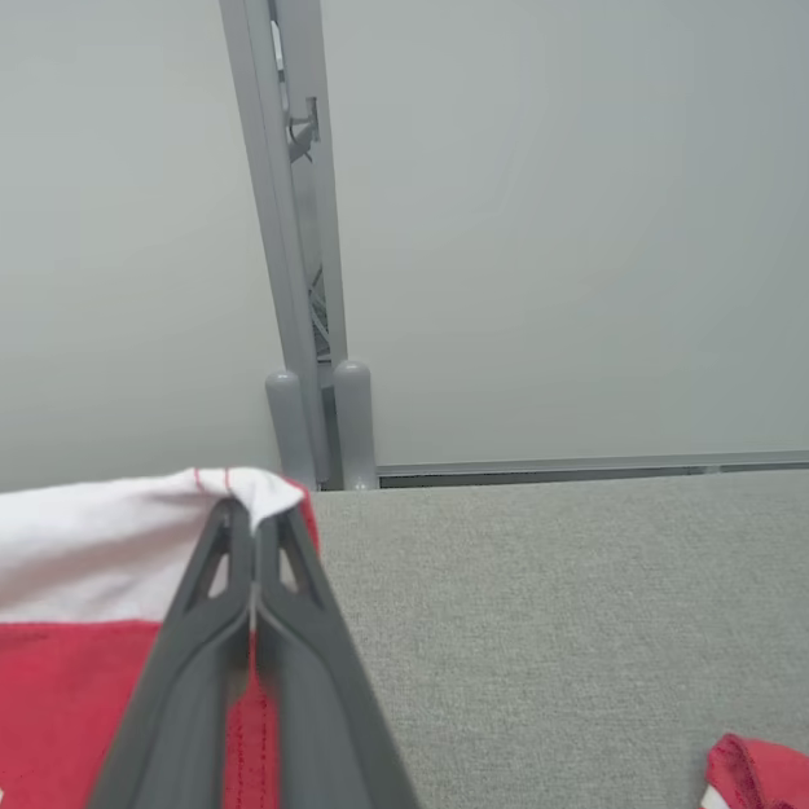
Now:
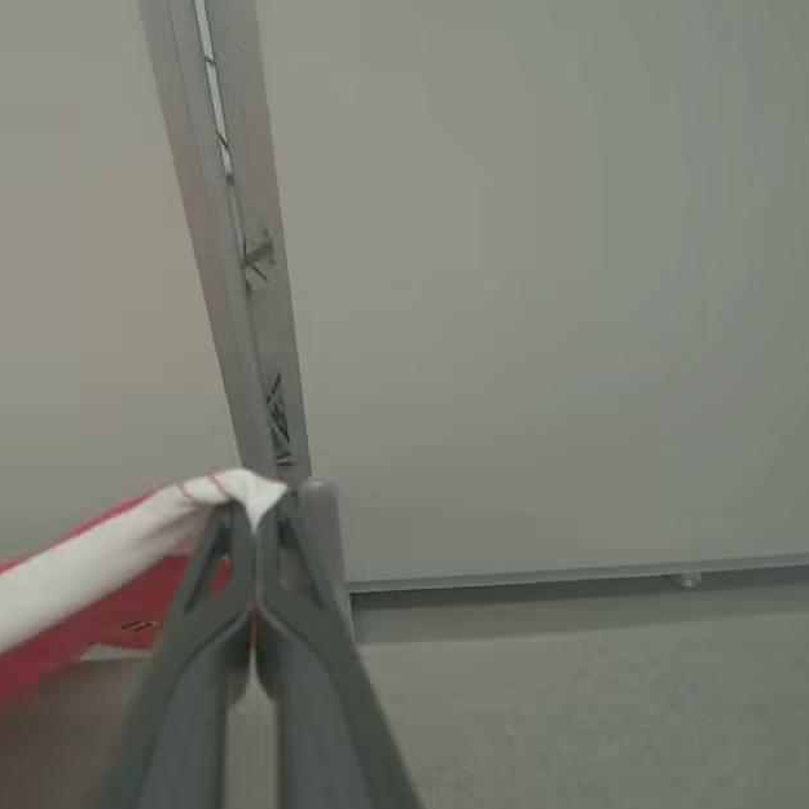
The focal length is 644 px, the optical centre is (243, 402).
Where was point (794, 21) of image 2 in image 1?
out of view
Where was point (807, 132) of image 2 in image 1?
out of view
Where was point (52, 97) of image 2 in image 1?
out of view
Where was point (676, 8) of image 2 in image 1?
out of view
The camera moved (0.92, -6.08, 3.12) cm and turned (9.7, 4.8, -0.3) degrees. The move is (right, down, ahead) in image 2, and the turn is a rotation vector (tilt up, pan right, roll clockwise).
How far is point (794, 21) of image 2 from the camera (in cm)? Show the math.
In image 1: out of view, so can't triangulate
Depth by eye ≈ 35.2 cm
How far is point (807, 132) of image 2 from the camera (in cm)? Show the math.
In image 1: out of view, so can't triangulate
Depth by eye ≈ 37.9 cm
